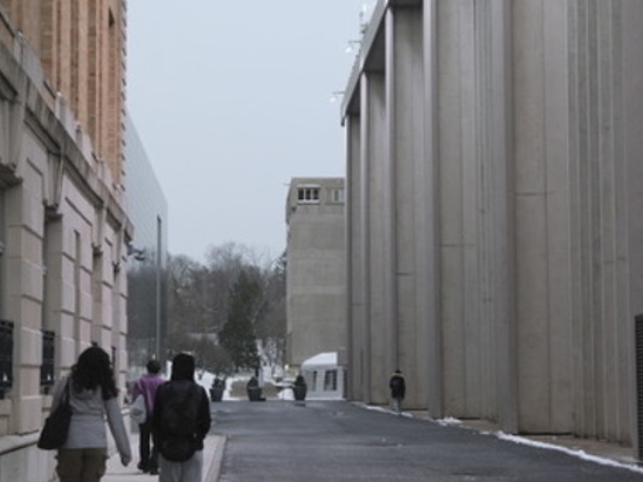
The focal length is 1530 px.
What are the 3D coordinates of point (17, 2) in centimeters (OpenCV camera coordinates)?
(-382, -300, 1919)

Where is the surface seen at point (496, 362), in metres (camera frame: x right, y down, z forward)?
(4.80, 3.33, 42.07)

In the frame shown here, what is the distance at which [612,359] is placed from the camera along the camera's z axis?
105 ft

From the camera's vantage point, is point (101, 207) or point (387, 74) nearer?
point (101, 207)

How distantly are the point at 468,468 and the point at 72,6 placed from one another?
10.7 meters

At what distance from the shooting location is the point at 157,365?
1903 cm

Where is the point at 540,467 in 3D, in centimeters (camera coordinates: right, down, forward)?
(350, 362, 2457)

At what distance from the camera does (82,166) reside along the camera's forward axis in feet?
82.3

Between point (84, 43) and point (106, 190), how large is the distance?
3247 millimetres

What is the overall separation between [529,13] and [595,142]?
5.40 meters

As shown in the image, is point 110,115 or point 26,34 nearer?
point 26,34

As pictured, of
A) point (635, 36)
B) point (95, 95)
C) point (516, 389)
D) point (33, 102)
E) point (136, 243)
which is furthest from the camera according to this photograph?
point (136, 243)

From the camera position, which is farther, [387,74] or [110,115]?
[387,74]

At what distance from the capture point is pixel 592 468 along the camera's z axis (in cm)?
2439

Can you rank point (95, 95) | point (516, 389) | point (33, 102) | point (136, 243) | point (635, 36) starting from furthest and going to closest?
point (136, 243)
point (516, 389)
point (95, 95)
point (635, 36)
point (33, 102)

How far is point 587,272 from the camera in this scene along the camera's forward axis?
33935mm

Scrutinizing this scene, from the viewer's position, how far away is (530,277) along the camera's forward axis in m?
37.1

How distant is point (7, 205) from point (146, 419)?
3.77 meters

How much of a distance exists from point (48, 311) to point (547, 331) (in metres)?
17.5

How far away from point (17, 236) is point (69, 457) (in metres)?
5.39

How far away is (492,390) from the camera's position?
45.2m

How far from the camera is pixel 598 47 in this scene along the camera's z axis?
32405mm

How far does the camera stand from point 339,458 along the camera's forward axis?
88.1 ft
